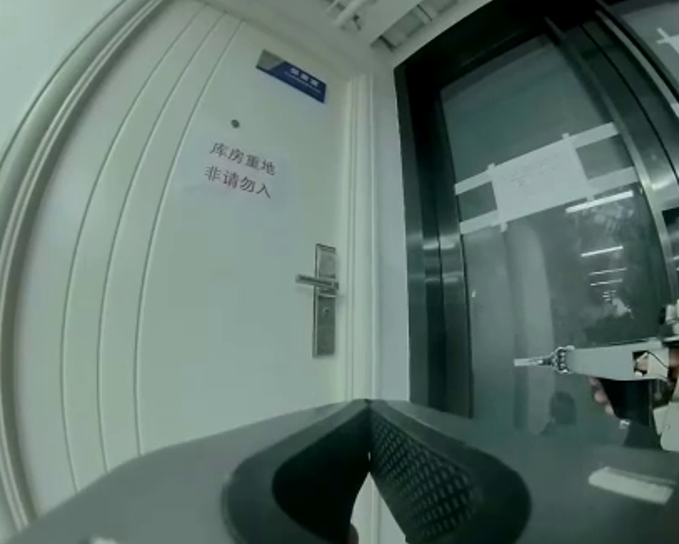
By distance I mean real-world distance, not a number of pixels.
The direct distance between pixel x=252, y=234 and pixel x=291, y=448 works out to 65.2 centimetres.
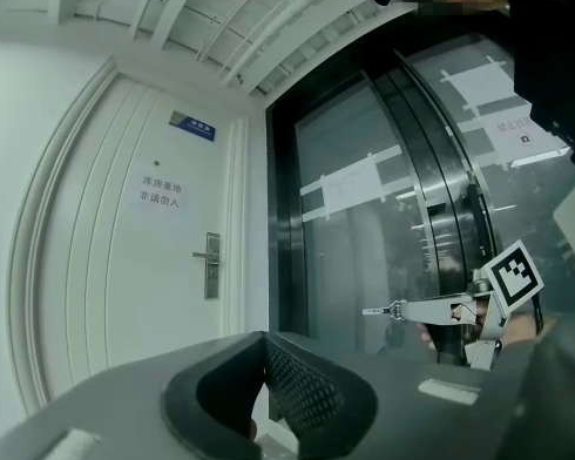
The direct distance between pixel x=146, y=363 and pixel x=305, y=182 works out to 117.7 centimetres.
